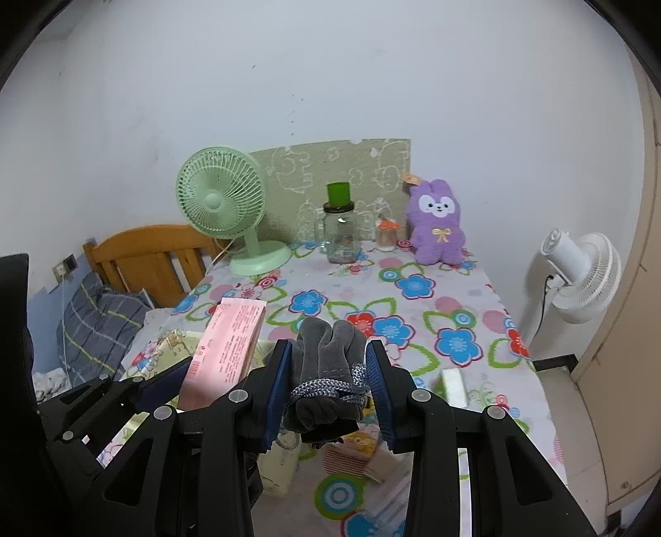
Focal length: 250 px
Is the spot at (519, 414) farther from the camera than the spot at (482, 348)?
=> no
The spot at (157, 247) — depth?
=> About 80.6 cm from the camera.
Tell me the distance between the camera and the spot at (184, 119).
=> 57.4 cm.
distance from the spot at (157, 247) to the spot at (126, 351)?
=> Roughly 41.3 cm.
